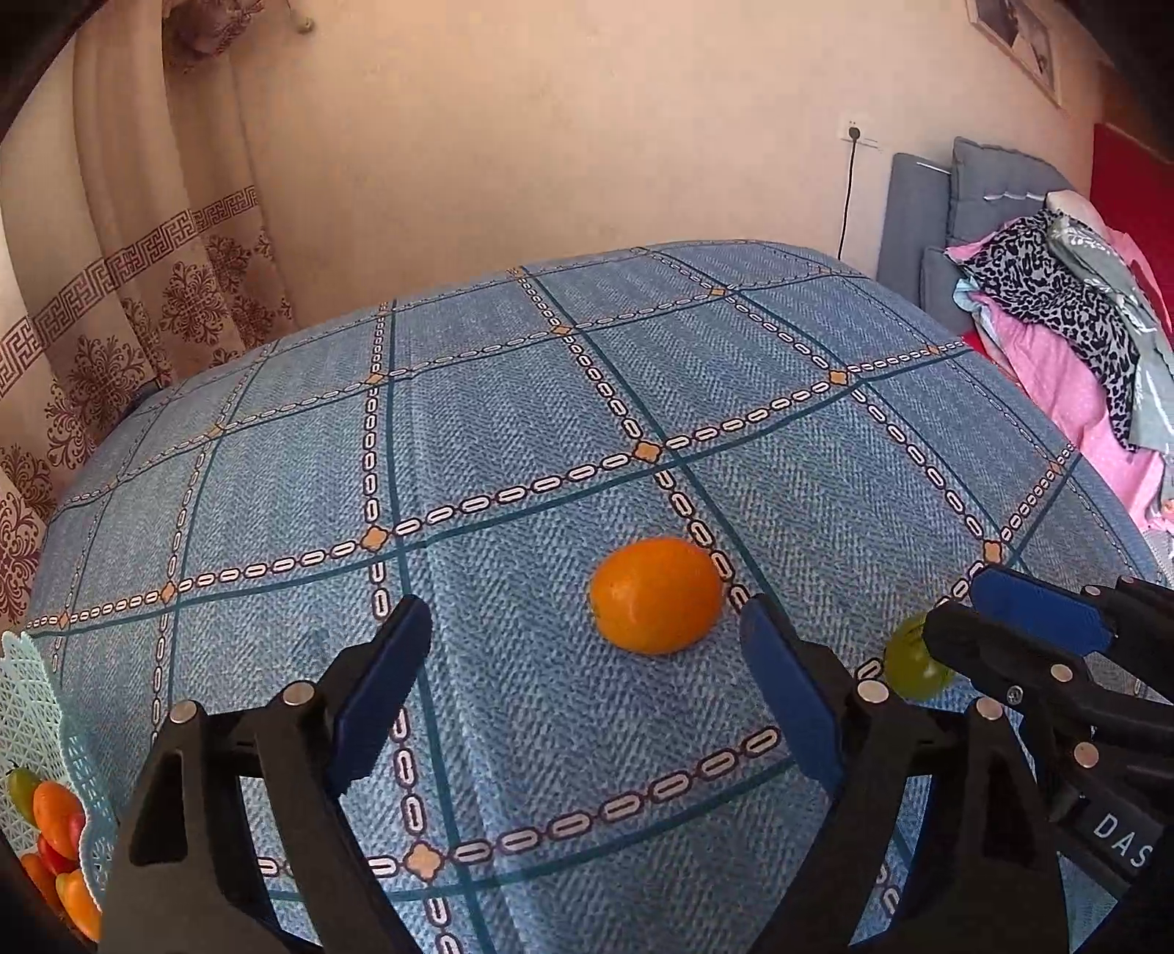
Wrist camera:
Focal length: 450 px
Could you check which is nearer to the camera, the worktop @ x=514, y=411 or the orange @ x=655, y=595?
orange
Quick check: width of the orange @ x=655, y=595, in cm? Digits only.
4.2
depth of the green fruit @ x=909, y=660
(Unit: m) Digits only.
0.109
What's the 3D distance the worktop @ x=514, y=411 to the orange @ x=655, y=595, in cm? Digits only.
13.5
